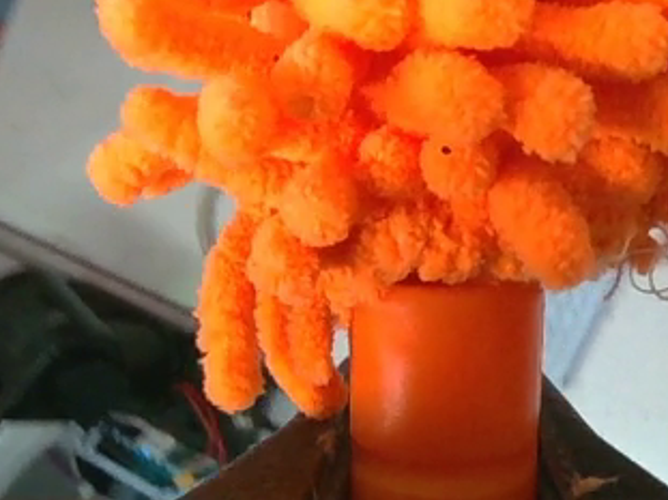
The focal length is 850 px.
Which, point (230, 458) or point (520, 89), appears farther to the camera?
point (230, 458)

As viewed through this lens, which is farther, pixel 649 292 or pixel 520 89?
pixel 649 292

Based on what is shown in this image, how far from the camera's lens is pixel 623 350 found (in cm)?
47.0

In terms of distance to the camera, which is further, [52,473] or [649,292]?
[52,473]

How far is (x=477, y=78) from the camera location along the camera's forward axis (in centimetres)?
8.8

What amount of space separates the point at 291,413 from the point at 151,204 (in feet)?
0.628

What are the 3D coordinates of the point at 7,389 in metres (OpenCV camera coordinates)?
(-0.177, 0.077, 0.493)

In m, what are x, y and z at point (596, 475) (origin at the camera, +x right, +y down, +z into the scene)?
(0.030, 0.026, 0.094)

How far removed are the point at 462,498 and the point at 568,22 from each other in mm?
58

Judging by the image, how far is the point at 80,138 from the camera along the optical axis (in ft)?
2.262

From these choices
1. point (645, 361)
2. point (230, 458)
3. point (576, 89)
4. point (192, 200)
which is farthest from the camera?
point (192, 200)

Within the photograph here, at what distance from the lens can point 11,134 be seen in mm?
725

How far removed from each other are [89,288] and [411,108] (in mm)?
599

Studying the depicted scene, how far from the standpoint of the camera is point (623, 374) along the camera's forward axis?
46.8 centimetres

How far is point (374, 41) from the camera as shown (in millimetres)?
91

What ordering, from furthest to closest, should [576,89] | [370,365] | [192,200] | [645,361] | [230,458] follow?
1. [192,200]
2. [230,458]
3. [645,361]
4. [370,365]
5. [576,89]

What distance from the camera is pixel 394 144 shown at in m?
0.094

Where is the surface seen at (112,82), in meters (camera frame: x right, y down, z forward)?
(-0.165, -0.127, 0.680)

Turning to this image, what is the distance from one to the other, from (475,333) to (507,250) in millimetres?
11

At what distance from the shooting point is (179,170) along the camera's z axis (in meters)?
0.110

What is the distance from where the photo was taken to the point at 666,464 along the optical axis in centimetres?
45.1

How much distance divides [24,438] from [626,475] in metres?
0.481
